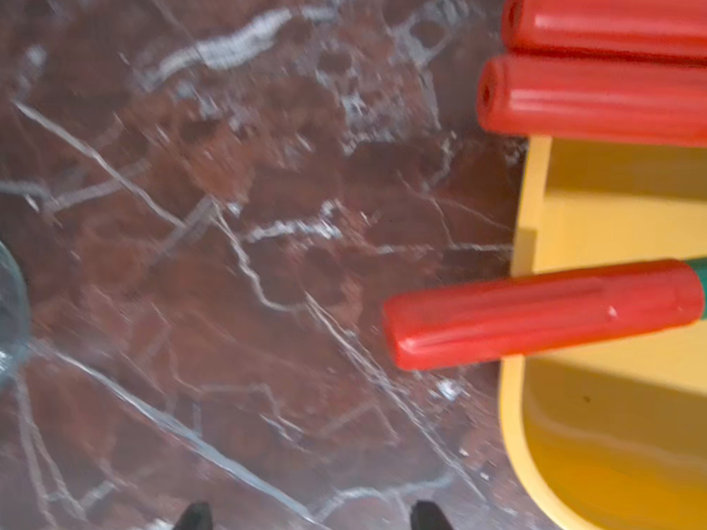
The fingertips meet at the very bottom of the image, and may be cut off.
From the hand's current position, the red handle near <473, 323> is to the right.
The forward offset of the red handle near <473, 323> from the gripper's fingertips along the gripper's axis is 3 inches.
